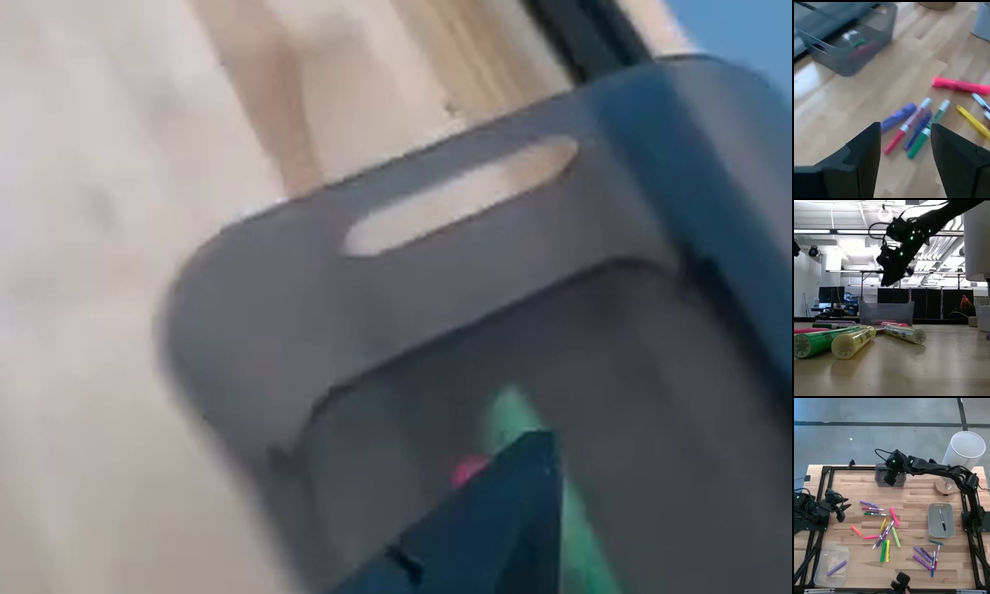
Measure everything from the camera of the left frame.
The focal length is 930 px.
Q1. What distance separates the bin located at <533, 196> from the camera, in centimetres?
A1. around 27.5 centimetres

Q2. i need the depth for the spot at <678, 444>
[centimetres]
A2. around 23.9 centimetres

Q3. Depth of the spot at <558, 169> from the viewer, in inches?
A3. around 10.9 inches

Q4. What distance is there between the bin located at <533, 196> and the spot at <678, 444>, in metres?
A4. around 0.086 metres

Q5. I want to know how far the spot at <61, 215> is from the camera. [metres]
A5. around 0.283 metres

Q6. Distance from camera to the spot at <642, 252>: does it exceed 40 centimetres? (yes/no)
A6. no

